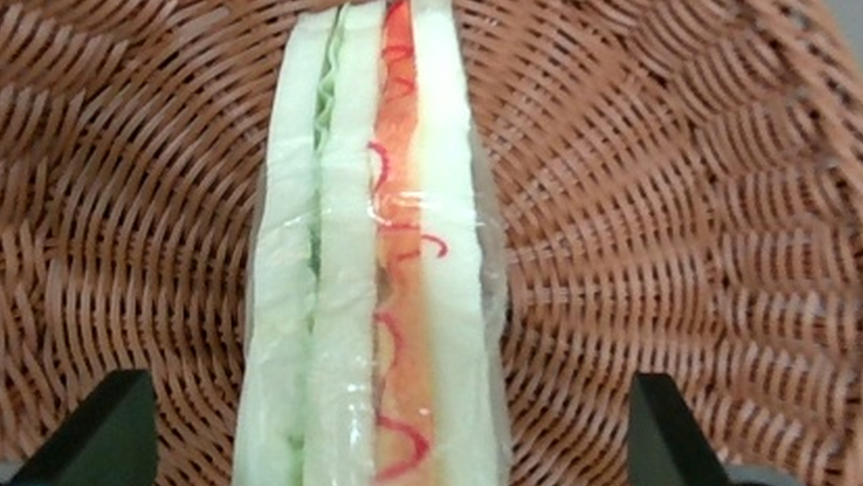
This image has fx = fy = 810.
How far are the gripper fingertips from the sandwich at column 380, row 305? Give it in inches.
~0.7 inches

